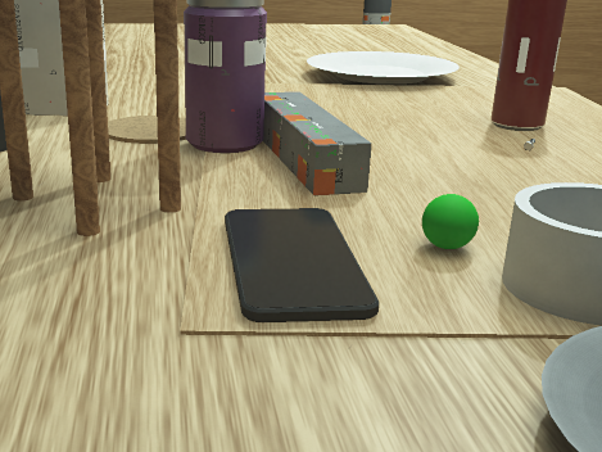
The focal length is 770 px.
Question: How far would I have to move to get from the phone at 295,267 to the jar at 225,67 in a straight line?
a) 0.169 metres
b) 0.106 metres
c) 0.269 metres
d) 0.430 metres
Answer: c

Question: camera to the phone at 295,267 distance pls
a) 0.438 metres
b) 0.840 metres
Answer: a

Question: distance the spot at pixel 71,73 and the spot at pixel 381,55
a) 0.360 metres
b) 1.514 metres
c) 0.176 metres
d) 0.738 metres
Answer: d

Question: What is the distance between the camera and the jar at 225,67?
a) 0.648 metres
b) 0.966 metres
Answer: a

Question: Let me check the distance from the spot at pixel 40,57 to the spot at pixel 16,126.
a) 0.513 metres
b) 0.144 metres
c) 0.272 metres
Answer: c

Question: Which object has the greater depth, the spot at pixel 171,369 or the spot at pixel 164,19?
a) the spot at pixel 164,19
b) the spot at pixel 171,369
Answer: a

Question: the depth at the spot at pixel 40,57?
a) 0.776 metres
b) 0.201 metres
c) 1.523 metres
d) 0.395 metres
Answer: a

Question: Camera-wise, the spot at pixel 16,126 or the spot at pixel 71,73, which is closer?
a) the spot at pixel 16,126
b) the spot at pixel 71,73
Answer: b

